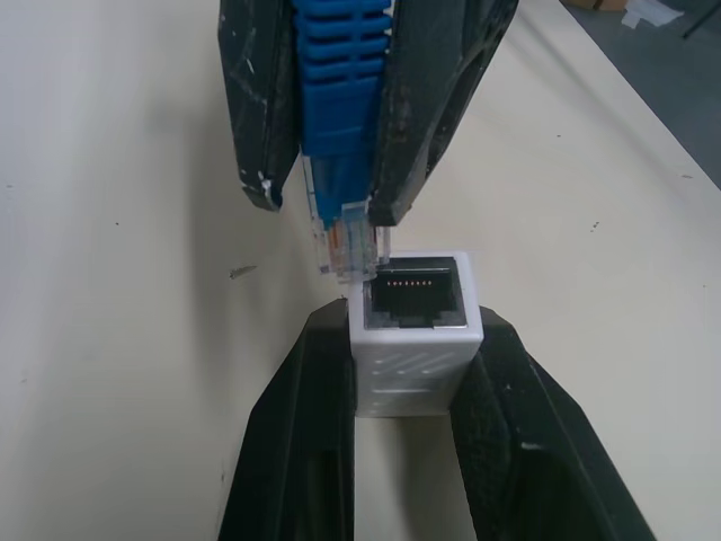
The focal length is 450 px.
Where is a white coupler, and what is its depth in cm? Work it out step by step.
Location: (416, 328)
Endpoints: (351, 340), (481, 328)
Size in the image = sqrt((481 - 351)**2 + (340 - 328)**2) = 131 px
Actual size ~ 2.1 cm
Depth = focal length * actual size / size in the image = 450 * 2.1 / 131 = 7.2 cm
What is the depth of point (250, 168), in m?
0.058
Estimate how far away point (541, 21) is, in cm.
21.7
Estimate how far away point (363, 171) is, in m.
0.064
